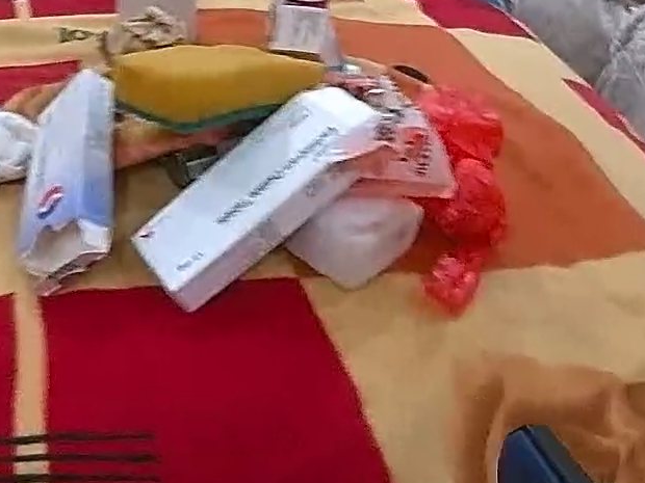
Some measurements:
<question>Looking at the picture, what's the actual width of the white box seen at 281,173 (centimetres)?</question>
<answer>Roughly 4.8cm.</answer>
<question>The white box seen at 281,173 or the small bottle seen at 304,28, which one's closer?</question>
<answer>Pretty sure it's the white box.</answer>
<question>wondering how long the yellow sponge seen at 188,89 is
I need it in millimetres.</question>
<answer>95mm end to end.</answer>
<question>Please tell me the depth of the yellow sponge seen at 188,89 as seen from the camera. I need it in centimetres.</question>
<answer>Close to 28.3cm.</answer>
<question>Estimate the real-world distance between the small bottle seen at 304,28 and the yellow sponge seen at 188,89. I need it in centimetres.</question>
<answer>It comes to 9.2cm.</answer>
